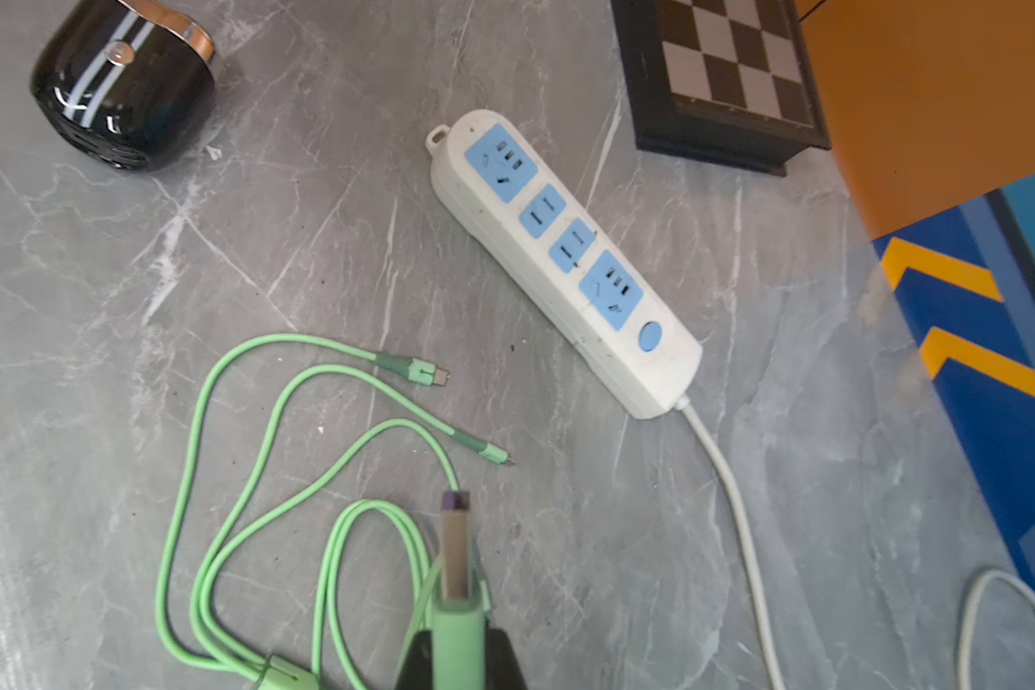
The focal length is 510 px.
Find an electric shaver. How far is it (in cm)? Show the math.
Pixel: (123, 79)
Endpoints: (84, 152), (172, 9)
Size in pixels = √((172 - 84)² + (152 - 9)²) = 168 px
Actual size ≈ 6.9 cm
Depth = focal length · actual size / size in pixels = 510 · 6.9 / 168 = 20.9 cm
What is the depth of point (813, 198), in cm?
43.1
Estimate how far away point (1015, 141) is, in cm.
38.2
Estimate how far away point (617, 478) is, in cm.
29.6
